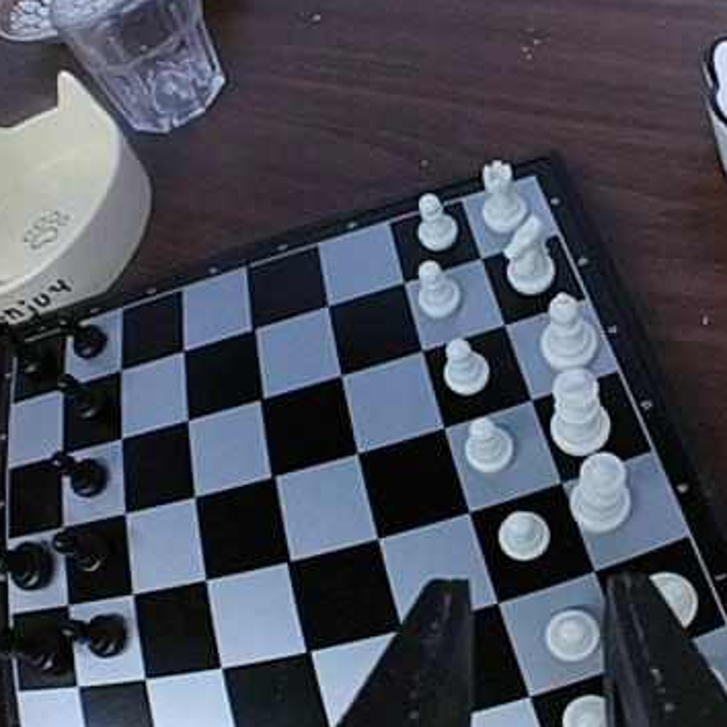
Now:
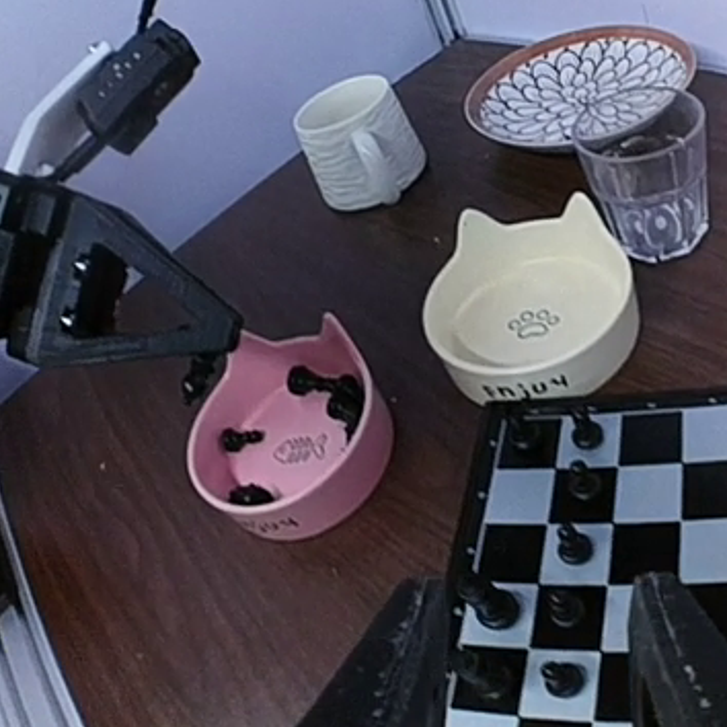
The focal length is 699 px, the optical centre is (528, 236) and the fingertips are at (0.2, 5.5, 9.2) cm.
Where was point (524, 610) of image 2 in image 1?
[56, 562]
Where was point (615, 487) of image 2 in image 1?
[120, 396]
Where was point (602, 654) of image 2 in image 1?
[135, 596]
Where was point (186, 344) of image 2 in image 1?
out of view
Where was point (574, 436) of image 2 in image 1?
[75, 346]
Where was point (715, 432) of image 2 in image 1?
[217, 306]
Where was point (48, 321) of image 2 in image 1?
out of view
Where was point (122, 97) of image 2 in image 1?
out of view
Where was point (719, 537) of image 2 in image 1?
[230, 431]
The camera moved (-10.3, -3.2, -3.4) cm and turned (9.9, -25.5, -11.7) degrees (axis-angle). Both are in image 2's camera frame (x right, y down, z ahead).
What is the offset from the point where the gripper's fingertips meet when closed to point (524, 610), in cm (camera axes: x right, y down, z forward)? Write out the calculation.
Same point in image 1: (56, 562)
Lens distortion: too large to triangulate
Depth by eye ≈ 28.0 cm
Right of the camera ≈ -0.1 cm
Down from the camera ≈ 16.6 cm
From the fingertips = (right, down, depth) − fingertips = (-0.1, 16.6, 28.0) − (0.2, 5.5, 9.2) = (-0.3, 11.1, 18.8) cm
Between the fingers? no
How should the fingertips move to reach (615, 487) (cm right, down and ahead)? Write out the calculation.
Same point in image 1: (120, 396)
Lens distortion: too large to triangulate
Depth by eye ≈ 31.9 cm
Right of the camera ≈ 4.2 cm
Down from the camera ≈ 12.0 cm
From the fingertips = (right, down, depth) − fingertips = (4.2, 12.0, 31.9) − (0.2, 5.5, 9.2) = (4.0, 6.5, 22.7) cm
Between the fingers? no
